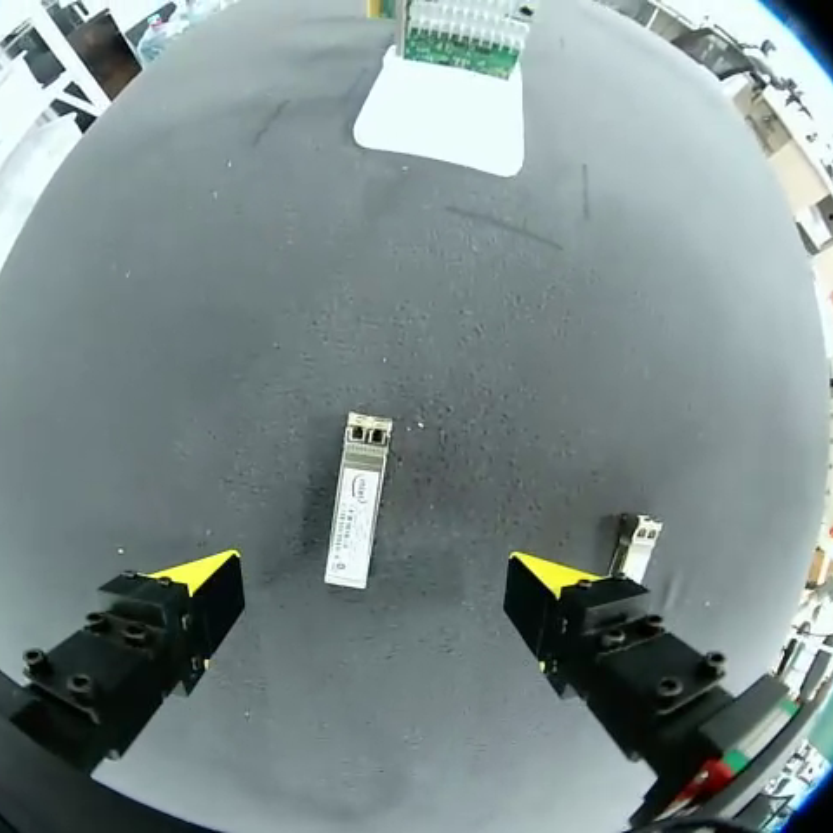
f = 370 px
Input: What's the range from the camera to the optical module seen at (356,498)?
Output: Around 114 millimeters.
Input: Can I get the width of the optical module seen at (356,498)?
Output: Looks like 14 millimeters.
